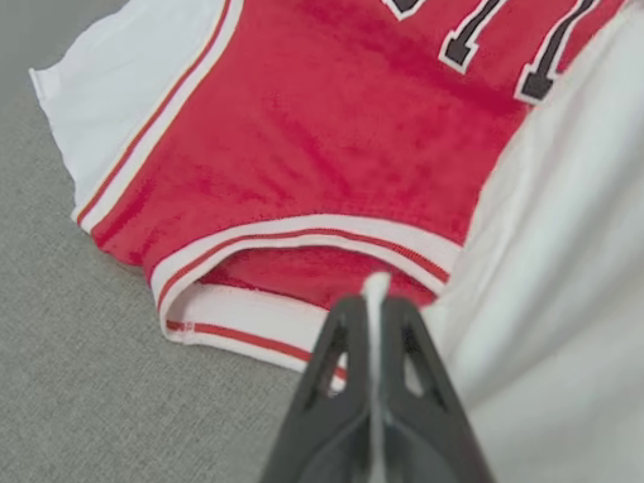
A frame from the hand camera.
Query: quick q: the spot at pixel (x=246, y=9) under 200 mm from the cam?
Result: nope
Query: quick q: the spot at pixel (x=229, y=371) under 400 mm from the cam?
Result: yep
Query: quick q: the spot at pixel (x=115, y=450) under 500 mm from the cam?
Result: yep
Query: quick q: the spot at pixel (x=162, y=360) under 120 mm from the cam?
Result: nope
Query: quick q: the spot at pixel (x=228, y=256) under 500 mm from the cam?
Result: yep
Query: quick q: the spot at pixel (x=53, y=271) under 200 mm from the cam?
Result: nope
